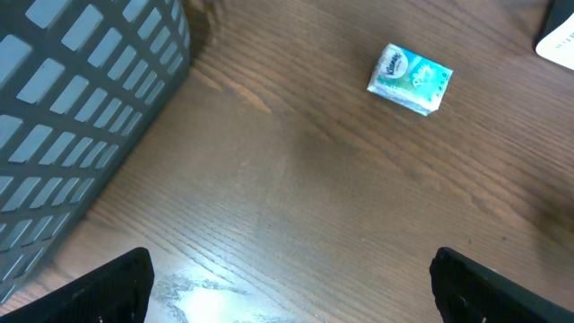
Only counting the approach direction, the grey basket at column 94, row 54 is forward of the fingertip plane by 117 millimeters.
Measured left/right from the fingertips, the teal pack at column 409, row 80 sits 127 millimeters right.
To aim the arm at the grey basket at column 94, row 54, jog it 119 millimeters left and 54 millimeters up.
